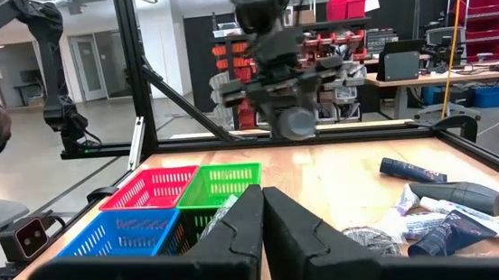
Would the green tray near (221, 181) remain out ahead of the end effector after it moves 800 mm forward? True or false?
false
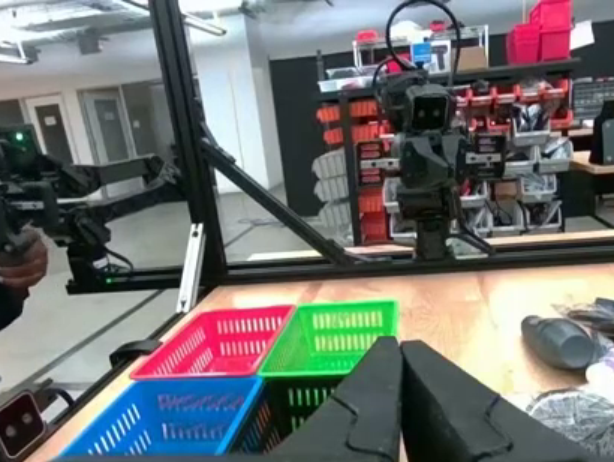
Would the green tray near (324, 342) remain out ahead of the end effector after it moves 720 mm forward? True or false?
false
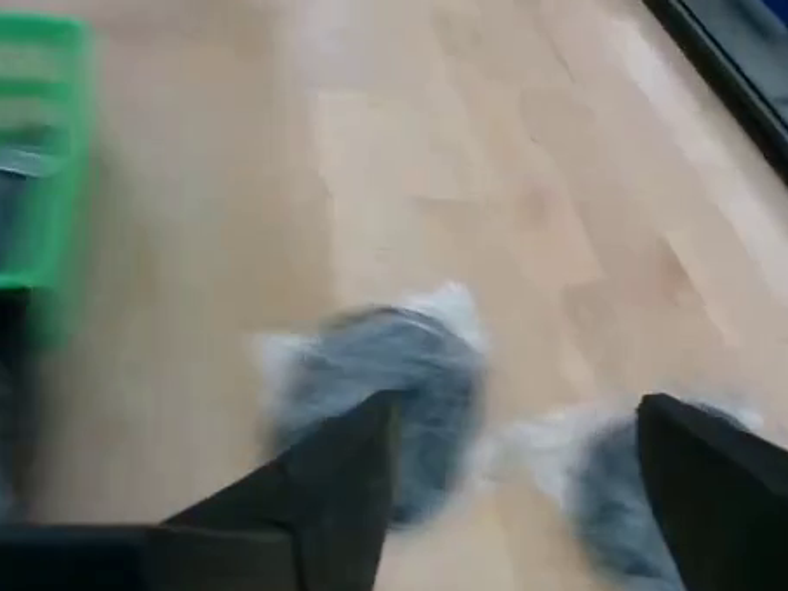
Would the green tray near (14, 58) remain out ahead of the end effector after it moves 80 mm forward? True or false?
true
